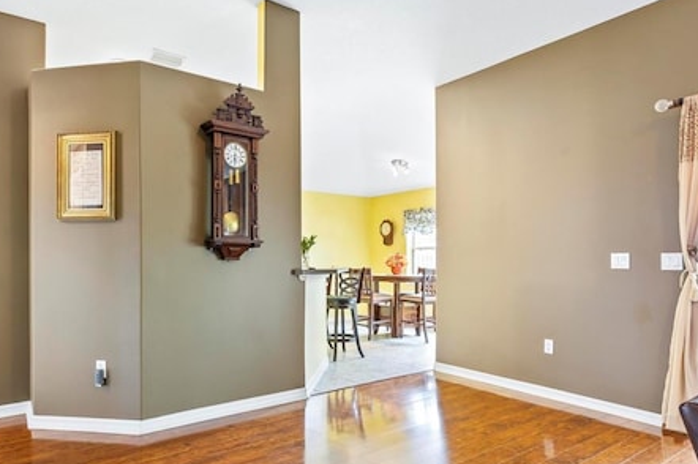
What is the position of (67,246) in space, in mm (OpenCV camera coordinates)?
(-1775, 95, 2788)

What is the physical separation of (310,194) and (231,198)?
6.54m

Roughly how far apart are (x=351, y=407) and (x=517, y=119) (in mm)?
2713

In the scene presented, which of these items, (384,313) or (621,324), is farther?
(384,313)

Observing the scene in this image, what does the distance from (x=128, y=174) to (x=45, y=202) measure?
1.89 ft

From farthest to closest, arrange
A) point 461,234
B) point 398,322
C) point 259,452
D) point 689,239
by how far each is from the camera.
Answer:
point 398,322
point 461,234
point 689,239
point 259,452

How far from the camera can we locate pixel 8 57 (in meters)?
3.11

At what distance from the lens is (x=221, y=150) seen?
3023mm

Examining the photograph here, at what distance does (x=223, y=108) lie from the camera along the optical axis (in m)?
3.03

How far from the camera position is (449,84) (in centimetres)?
471

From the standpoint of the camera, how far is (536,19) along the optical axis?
359 centimetres

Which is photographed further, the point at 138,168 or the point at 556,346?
the point at 556,346

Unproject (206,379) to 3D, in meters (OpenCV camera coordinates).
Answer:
(-0.96, 0.99, 3.00)

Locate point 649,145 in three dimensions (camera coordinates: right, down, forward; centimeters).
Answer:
(197, -56, 335)

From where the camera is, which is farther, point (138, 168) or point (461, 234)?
point (461, 234)

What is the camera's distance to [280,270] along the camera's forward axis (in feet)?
11.1

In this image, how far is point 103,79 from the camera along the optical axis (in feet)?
9.36

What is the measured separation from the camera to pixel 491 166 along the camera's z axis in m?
4.28

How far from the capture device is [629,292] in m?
3.41

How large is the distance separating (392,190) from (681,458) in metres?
7.46

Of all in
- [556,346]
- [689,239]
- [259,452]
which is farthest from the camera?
[556,346]

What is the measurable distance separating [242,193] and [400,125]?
336 cm

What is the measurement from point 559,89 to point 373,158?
3.82 m
